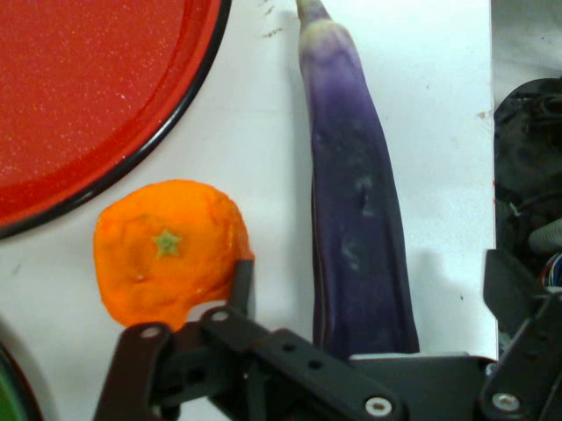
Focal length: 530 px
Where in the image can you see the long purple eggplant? (x=356, y=219)
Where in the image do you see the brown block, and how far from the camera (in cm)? No brown block in view, so I can't say.
